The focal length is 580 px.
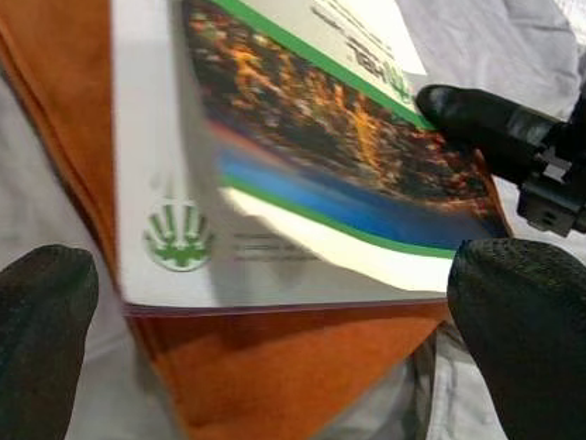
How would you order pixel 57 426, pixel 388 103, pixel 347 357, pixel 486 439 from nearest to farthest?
1. pixel 57 426
2. pixel 347 357
3. pixel 388 103
4. pixel 486 439

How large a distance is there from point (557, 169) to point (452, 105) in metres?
0.062

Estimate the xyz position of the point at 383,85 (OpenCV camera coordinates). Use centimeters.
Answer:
(4.6, -6.9, 29.7)

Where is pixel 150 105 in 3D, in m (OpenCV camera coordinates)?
(-0.045, -0.036, 0.175)

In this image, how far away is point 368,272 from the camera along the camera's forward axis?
0.710 ft

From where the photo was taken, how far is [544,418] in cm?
7.9

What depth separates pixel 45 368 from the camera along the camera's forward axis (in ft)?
0.244

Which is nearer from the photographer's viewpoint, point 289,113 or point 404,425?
point 289,113

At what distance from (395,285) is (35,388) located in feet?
0.563

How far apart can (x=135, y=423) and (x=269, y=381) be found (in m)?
0.099

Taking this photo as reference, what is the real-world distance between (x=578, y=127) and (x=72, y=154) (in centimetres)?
24.4

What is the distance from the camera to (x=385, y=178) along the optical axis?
252 mm

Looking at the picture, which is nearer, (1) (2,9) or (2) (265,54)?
(2) (265,54)

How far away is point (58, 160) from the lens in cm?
27.5

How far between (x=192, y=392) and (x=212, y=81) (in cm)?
13.7

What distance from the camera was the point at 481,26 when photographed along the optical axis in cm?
66.4

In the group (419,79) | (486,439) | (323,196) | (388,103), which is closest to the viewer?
(323,196)

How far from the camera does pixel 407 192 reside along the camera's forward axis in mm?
261

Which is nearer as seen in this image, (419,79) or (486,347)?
(486,347)

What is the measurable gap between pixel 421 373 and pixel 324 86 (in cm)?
24.8

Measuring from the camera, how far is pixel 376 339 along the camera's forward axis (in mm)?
257

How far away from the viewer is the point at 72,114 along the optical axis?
26.9 centimetres

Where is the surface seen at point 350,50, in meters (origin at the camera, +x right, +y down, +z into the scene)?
(0.028, -0.083, 0.284)
